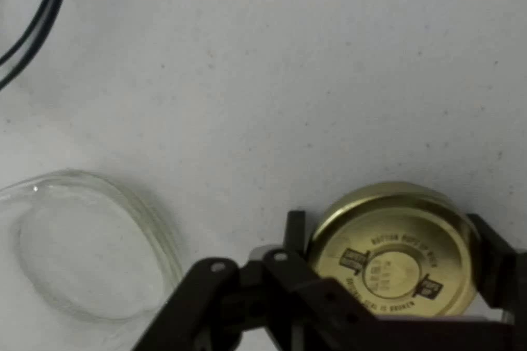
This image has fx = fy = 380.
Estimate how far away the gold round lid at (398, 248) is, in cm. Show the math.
Real span ≈ 5.6 cm
Edge pixels: (314, 244), (472, 252)
Span in the image = √((472 − 314)² + (252 − 244)²) = 158 px
Depth = focal length × real span ÷ span in the image = 380 × 5.6 ÷ 158 = 13.5 cm
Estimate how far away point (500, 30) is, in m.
0.144
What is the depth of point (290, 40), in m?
0.148
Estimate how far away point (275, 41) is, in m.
0.148
